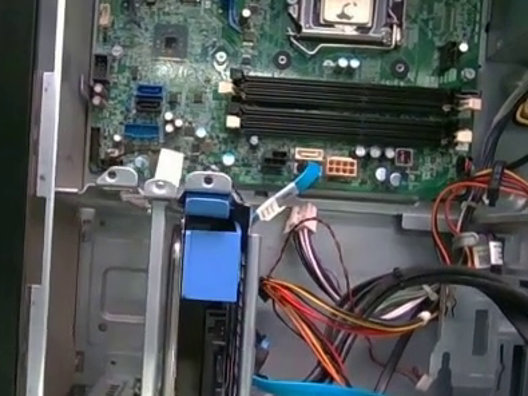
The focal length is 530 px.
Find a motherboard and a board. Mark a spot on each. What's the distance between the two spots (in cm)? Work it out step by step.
Motherboard: at (266, 48), depth ≈ 33.6 cm
Board: at (171, 39), depth ≈ 33.5 cm
Offset across the image ≈ 6.1 cm
Depth offset = 33.6 − 33.5 = 0.1 cm
Straight-line distance = √(offset across the image² + depth offset²) = √(6.1² + 0.1²) = 6.1 cm
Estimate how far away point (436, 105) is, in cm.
33.0
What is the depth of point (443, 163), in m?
0.337
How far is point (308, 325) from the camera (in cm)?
29.1
